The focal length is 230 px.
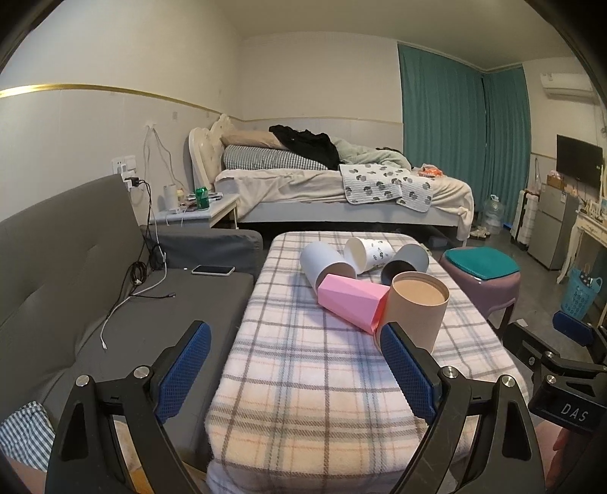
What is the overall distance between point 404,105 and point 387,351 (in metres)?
3.434

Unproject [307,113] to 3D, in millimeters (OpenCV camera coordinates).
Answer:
(158, -1840, 2533)

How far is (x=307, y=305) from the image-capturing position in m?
0.364

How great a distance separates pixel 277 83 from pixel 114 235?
2767 mm

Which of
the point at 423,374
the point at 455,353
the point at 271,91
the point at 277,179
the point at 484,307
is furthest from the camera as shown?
the point at 271,91

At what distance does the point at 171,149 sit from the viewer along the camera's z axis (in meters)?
1.208

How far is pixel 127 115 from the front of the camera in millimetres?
755

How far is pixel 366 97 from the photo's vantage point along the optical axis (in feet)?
7.821

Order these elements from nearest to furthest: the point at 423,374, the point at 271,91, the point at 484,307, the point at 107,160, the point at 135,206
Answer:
the point at 423,374, the point at 484,307, the point at 107,160, the point at 135,206, the point at 271,91

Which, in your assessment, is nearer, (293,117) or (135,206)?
(135,206)

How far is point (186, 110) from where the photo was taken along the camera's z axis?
1.293 metres

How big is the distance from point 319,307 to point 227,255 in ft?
2.010

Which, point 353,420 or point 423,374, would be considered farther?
point 353,420

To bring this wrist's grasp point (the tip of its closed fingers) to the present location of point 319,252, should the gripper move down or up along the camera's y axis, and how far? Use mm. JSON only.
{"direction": "up", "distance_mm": 47}

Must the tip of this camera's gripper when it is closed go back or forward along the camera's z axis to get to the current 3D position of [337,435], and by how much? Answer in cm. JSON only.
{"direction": "forward", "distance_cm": 4.3}

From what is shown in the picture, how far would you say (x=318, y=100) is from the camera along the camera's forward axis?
8.023 ft

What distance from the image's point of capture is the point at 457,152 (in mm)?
2584

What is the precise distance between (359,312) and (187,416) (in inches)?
15.24

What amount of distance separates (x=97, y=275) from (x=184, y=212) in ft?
1.990

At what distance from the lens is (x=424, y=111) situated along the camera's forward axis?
2.386 meters

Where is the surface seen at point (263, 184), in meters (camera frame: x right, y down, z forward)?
(-0.211, -0.515, 1.523)

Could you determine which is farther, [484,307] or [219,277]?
[219,277]

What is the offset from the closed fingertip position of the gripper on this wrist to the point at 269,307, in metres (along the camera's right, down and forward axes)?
(-0.039, 0.039, 0.230)

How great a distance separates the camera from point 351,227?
1635 millimetres

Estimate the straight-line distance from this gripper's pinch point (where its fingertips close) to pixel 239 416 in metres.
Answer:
0.150

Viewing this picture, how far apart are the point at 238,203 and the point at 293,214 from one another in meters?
0.384

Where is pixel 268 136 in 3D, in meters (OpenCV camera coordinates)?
(-0.214, -1.005, 1.719)
